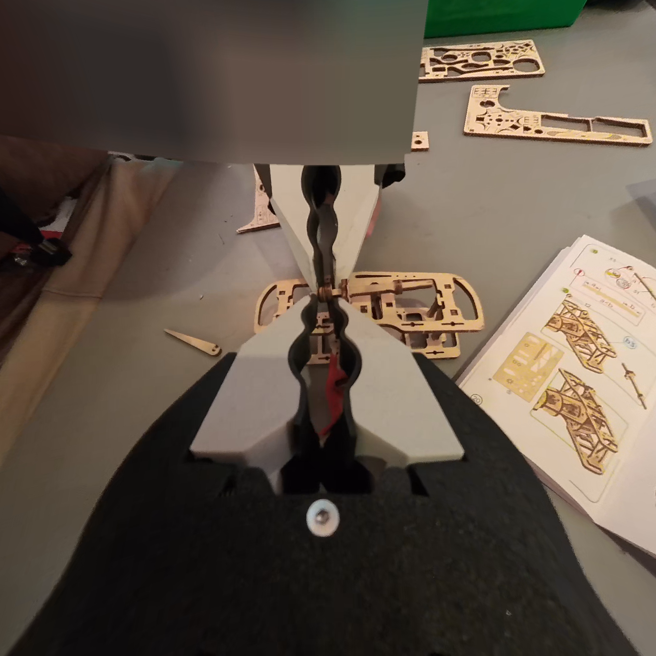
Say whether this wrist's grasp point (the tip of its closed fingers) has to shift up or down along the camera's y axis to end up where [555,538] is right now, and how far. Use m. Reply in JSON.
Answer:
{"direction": "down", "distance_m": 0.054}

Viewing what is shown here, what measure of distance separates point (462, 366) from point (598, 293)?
99mm

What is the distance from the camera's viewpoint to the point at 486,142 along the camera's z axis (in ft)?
0.942

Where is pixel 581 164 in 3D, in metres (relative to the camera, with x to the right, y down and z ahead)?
(0.238, -0.154, 0.259)

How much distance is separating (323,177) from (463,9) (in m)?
0.430

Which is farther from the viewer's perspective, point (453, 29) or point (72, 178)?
point (453, 29)

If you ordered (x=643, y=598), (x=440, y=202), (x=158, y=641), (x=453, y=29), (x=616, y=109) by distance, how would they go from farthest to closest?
1. (x=453, y=29)
2. (x=616, y=109)
3. (x=440, y=202)
4. (x=643, y=598)
5. (x=158, y=641)

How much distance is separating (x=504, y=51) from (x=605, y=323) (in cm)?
40.7

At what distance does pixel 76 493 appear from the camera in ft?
0.564

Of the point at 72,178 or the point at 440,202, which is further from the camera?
the point at 72,178

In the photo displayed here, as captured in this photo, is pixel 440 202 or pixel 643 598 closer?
pixel 643 598

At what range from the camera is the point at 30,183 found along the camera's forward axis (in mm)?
258

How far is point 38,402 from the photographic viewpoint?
0.220 meters

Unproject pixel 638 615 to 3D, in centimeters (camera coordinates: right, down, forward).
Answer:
(14.1, 13.0, 12.5)

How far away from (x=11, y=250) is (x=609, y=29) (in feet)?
2.546

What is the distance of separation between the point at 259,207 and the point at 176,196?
10.3cm

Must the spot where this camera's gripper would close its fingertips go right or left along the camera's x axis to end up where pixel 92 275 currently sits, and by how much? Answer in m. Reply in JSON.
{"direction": "left", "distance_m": 0.231}

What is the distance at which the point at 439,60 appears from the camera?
0.366 meters

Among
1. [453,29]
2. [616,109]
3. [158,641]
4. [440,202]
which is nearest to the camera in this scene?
[158,641]

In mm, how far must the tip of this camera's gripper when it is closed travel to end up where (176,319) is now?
144

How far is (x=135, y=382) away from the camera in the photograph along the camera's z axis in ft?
0.666

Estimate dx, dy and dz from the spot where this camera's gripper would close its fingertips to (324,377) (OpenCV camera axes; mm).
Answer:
(-1, 49, 38)

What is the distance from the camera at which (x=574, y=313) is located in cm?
17.6

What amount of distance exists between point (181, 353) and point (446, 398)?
0.197 meters

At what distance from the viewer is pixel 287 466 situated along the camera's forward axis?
0.167m

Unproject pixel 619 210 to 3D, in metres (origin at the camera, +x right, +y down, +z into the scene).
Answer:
(0.243, -0.098, 0.229)

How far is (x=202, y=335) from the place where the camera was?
0.216 m
